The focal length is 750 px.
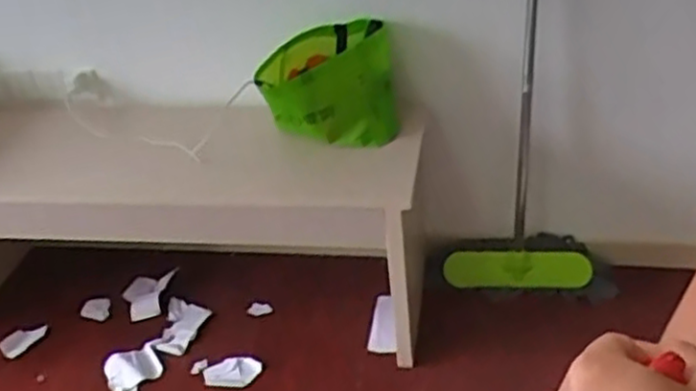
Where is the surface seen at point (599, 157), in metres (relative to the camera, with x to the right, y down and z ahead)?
(0.620, -0.093, 1.834)

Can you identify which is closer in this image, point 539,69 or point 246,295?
point 539,69

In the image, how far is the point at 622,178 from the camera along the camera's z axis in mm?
1864

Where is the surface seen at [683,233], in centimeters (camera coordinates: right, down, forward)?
(86.2, 9.7, 191.2)

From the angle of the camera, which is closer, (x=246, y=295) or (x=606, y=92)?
(x=606, y=92)

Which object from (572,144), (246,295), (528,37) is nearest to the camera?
(528,37)

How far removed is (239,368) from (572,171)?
94.7 centimetres

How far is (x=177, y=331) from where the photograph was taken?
1.89 m

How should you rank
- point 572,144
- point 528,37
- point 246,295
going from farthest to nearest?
point 246,295 → point 572,144 → point 528,37

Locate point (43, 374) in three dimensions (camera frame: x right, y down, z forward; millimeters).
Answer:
(-759, 446, 1868)

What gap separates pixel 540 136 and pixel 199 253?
1.03m

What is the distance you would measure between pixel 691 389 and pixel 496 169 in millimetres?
1491

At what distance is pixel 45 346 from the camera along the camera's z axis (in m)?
1.97

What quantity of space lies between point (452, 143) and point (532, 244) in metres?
0.41

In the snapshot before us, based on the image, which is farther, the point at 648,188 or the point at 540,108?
the point at 648,188

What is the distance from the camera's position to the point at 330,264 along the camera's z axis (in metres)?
2.06

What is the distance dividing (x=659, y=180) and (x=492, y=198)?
44.5 centimetres

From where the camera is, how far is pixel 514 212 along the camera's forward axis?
1848mm

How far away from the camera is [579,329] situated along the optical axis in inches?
68.90

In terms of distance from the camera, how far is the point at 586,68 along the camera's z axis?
1.70 meters

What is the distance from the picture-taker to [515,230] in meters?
1.88

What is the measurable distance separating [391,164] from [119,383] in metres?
0.85

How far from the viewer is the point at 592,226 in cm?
191.3
